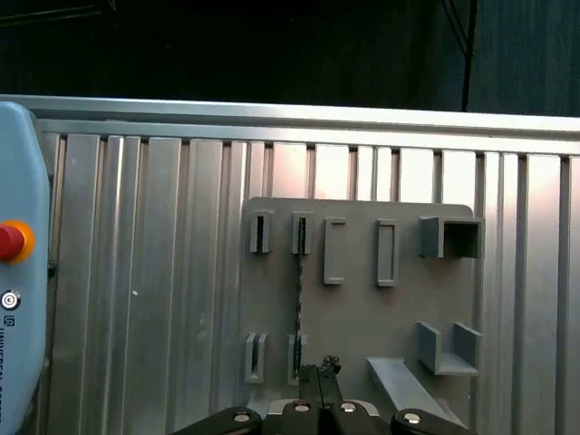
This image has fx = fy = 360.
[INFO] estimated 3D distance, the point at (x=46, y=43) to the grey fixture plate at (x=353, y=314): 54.4 inches
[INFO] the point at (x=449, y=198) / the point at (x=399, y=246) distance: 2.7 inches
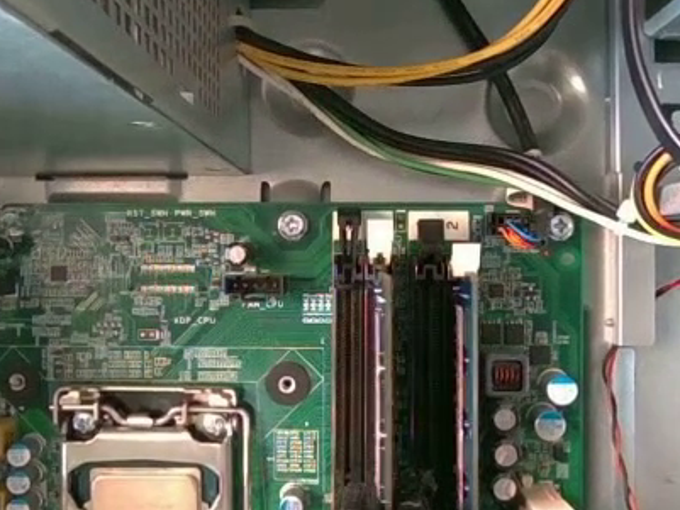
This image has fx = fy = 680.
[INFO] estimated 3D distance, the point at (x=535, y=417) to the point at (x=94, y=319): 4.8 inches
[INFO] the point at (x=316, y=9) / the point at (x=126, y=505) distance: 5.8 inches
